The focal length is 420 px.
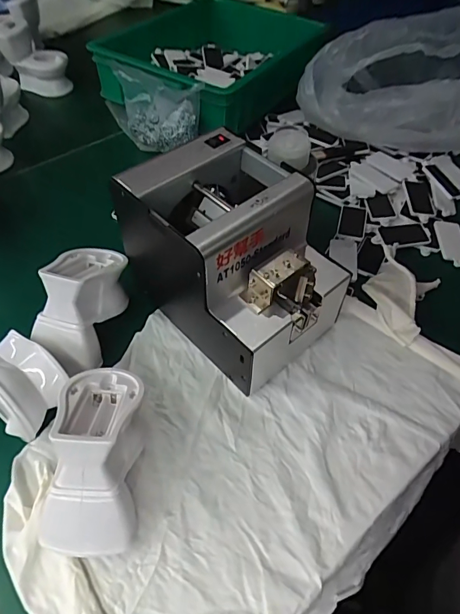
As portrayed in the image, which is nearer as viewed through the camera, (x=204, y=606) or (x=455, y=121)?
(x=204, y=606)

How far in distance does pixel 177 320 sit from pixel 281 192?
0.168 meters

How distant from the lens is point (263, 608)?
0.968ft

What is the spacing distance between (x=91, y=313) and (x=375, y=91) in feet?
1.645

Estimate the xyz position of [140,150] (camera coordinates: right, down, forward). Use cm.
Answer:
(-13.0, -22.8, 61.8)

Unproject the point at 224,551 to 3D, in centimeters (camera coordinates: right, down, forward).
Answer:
(-0.4, 18.2, 31.7)

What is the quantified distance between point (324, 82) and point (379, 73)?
7.1 cm

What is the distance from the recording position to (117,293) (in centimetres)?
41.6

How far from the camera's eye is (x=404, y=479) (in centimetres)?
34.9

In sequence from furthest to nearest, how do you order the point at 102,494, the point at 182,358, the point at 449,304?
the point at 449,304
the point at 182,358
the point at 102,494

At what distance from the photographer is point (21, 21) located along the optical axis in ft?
2.207

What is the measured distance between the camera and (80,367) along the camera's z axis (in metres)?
0.378

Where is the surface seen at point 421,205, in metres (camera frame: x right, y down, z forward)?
(0.248, -0.131, 0.551)

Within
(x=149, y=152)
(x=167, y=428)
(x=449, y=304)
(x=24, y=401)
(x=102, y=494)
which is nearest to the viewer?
(x=102, y=494)

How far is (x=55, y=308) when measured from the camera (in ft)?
1.229

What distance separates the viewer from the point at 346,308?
44.5 centimetres

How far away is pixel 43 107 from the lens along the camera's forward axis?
72.7cm

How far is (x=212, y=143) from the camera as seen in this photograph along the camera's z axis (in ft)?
1.247

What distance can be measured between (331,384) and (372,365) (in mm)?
50

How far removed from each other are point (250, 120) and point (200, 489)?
0.546 meters

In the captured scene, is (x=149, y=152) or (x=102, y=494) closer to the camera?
(x=102, y=494)

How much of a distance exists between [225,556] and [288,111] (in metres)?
0.628
